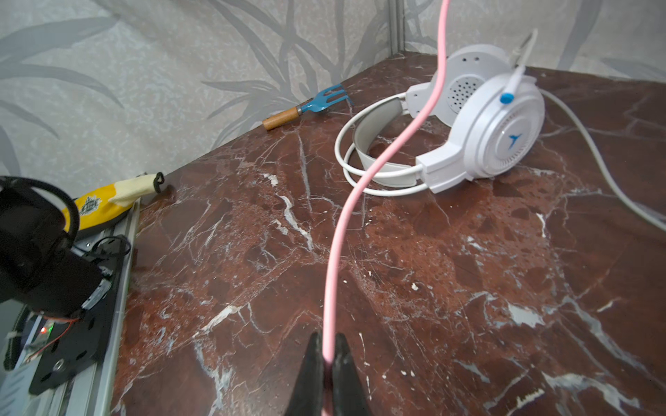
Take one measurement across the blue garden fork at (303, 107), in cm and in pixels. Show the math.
Physical size ≈ 18.7 cm
Edges: (263, 124), (345, 91)
Size in the image = √((345 - 263)² + (124 - 91)²) = 88 px
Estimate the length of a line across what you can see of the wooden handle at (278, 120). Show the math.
Physical size ≈ 7.8 cm
Edges: (264, 126), (298, 112)
Size in the image = √((298 - 264)² + (126 - 112)²) = 37 px
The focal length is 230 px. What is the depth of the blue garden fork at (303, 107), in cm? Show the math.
Depth = focal length × physical size / size in the image = 230 × 18.7 / 88 = 48.9 cm
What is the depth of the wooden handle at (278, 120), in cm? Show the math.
Depth = focal length × physical size / size in the image = 230 × 7.8 / 37 = 48.5 cm
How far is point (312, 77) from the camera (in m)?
0.62
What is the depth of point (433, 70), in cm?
49.7
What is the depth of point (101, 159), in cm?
50.4
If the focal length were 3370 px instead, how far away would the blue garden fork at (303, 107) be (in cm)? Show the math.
Depth = focal length × physical size / size in the image = 3370 × 18.7 / 88 = 716.1 cm
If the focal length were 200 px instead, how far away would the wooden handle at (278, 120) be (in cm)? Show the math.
Depth = focal length × physical size / size in the image = 200 × 7.8 / 37 = 42.2 cm
